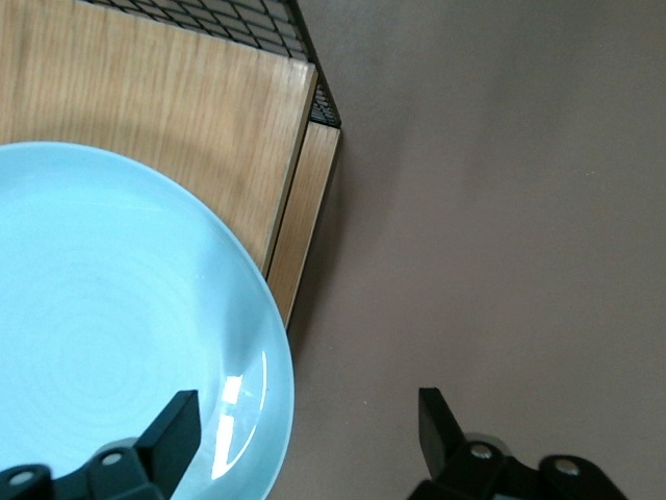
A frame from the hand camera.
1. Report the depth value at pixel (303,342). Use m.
It's 0.333 m away.
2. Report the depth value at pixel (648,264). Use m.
It's 0.305 m away.
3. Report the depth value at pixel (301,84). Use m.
It's 0.155 m away.
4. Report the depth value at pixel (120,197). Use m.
It's 0.157 m away.
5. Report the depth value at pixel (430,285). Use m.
It's 0.320 m away.
